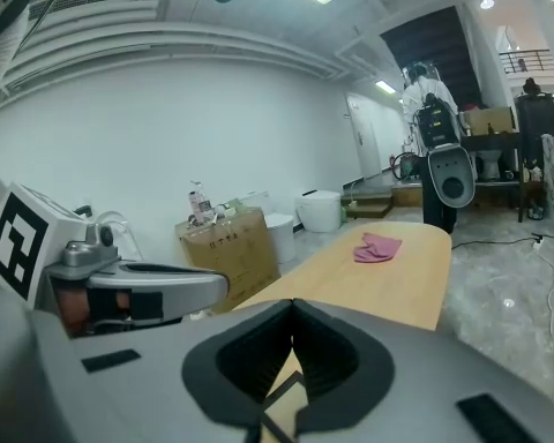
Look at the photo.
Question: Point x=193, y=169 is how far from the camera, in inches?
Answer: In camera coordinates, point x=193, y=169 has a depth of 65.4 in.

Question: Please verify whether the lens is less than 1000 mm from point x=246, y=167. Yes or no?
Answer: no

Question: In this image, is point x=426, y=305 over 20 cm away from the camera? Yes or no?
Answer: yes

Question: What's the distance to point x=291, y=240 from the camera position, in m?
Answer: Point x=291, y=240 is at a depth of 1.673 m.

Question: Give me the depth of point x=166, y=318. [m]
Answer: The camera sees point x=166, y=318 at a depth of 0.102 m.

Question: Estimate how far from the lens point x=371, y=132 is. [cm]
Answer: Measured from the camera, point x=371, y=132 is 381.6 cm away.

